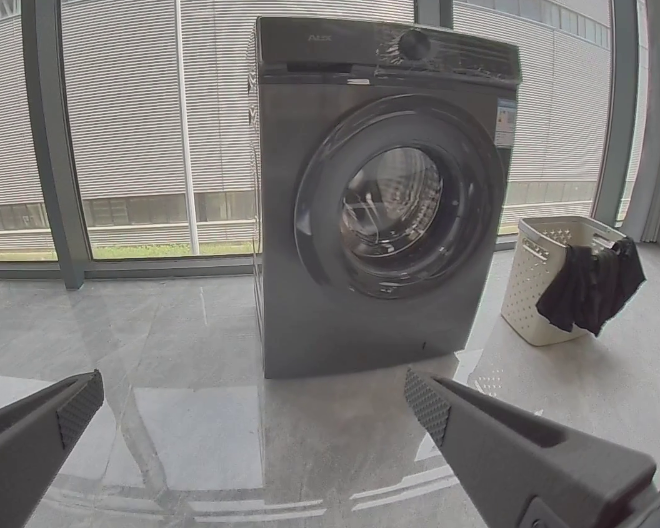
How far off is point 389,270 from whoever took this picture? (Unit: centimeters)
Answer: 74.3 cm
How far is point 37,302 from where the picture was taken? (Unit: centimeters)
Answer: 92.0 cm
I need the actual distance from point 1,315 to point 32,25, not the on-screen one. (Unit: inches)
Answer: 41.8 in
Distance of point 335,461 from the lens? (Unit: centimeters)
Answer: 64.8 cm
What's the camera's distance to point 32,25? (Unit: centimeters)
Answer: 56.4 cm
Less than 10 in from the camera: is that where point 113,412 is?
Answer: no
